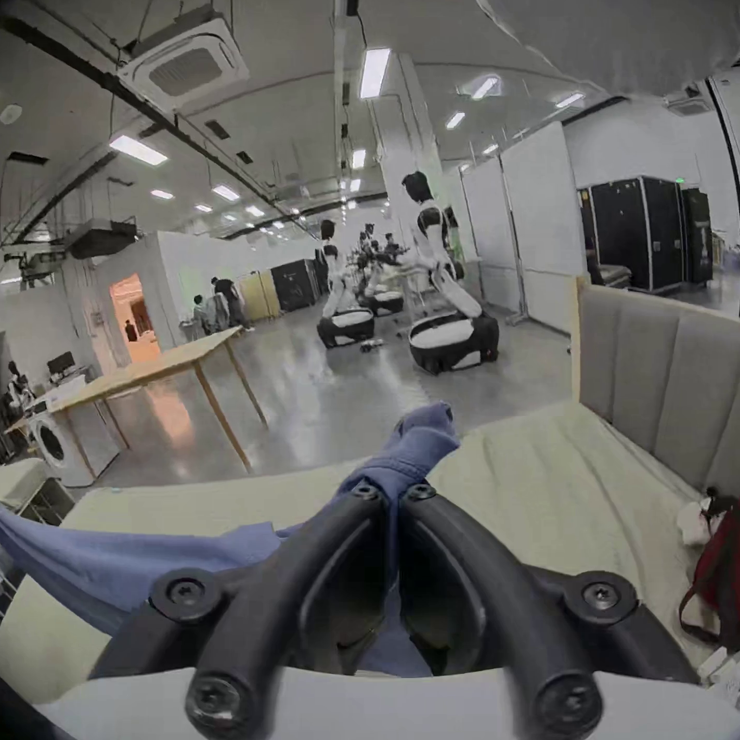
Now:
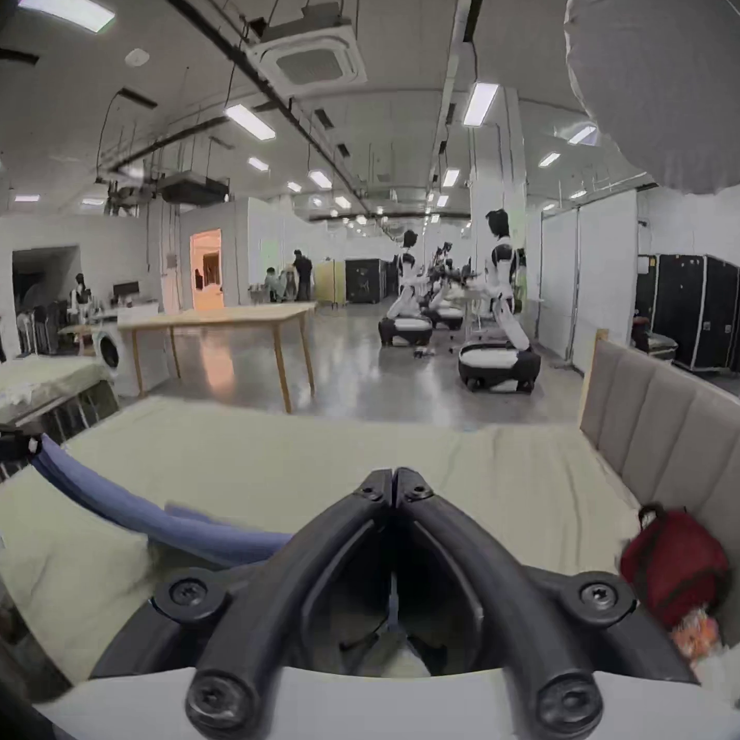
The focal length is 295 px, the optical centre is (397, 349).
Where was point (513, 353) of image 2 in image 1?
[467, 323]
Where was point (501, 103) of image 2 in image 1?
[396, 69]
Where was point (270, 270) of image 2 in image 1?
[197, 300]
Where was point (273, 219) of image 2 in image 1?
[188, 246]
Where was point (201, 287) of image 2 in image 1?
[135, 338]
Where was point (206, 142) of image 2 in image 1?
[103, 185]
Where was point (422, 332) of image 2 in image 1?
[364, 324]
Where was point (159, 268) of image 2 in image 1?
[87, 330]
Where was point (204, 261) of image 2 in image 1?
[132, 309]
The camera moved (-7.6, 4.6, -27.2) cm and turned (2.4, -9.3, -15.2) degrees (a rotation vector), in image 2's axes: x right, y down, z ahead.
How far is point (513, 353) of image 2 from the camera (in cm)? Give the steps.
Match in image 1: (467, 323)
Lens distortion: small
Corrected for the turn = (467, 323) rotated by (-2.4, 9.3, 15.2) degrees = (522, 361)
Shift in x = 522 - 513 = 9 px, too small to triangulate
Depth ≈ 234.7 cm
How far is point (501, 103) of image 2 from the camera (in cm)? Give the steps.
Match in image 1: (396, 69)
Lens distortion: too large to triangulate
Depth ≈ 445.0 cm
